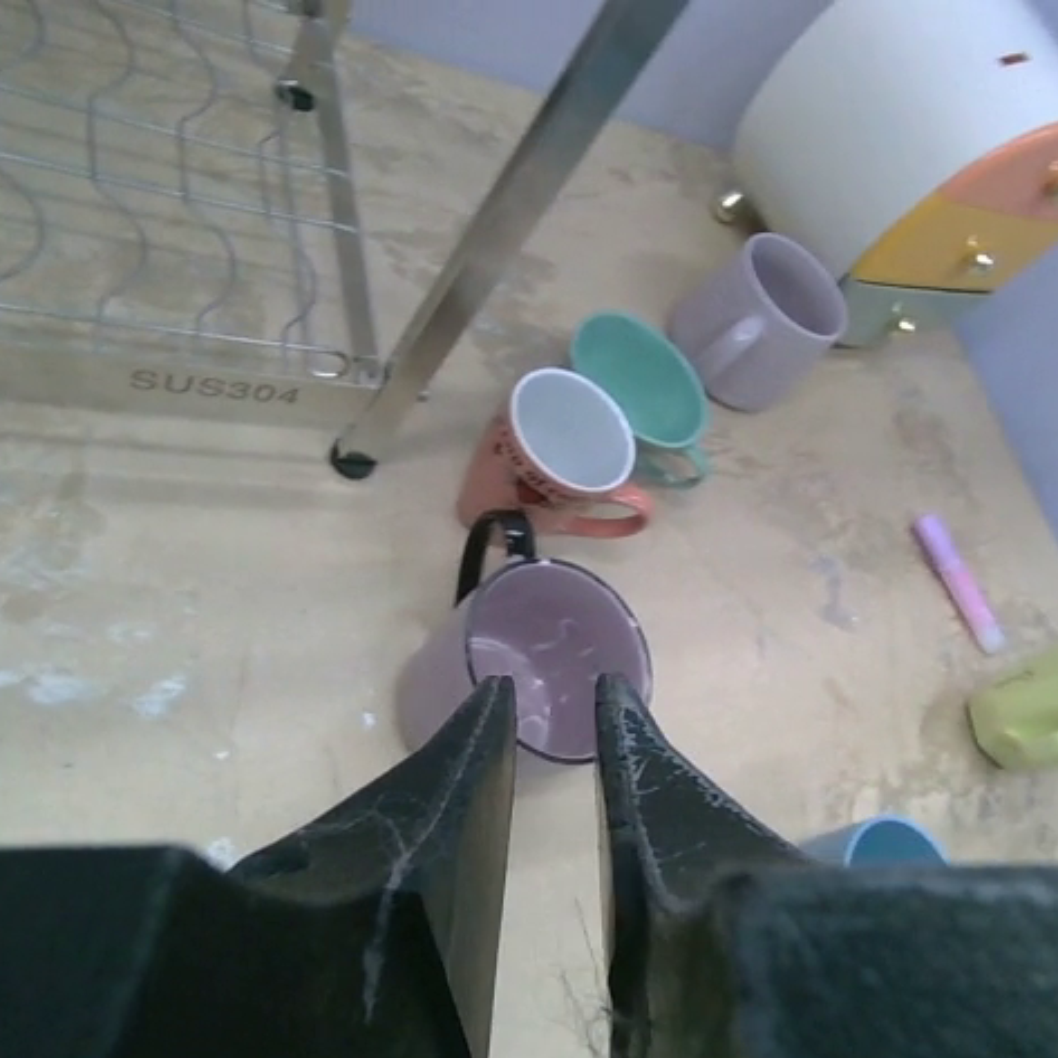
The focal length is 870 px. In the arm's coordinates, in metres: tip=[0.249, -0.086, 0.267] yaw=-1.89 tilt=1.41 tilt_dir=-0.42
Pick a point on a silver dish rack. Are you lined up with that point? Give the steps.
Silver dish rack: pixel (117, 206)
Spot straight below the gripper: (225, 903)
Offset right in the image ≈ -0.124 m
Offset up in the image ≈ 0.320 m
Image right, in the arm's axes = (cos(yaw), sin(yaw)) = (cos(-1.89), sin(-1.89)) = (-0.314, -0.949)
Image up, in the arm's axes = (-sin(yaw), cos(yaw)) = (0.949, -0.314)
Move = offset right * image right + offset up * image up = -0.124 * (-0.314, -0.949) + 0.320 * (0.949, -0.314) = (0.343, 0.017) m
Target = tip + move = (0.249, -0.086) + (0.343, 0.017) = (0.592, -0.069) m
Length of the move = sqrt(0.343^2 + 0.017^2) = 0.343 m
Lined up (within 0.02 m)? 0.343 >= 0.02, so no
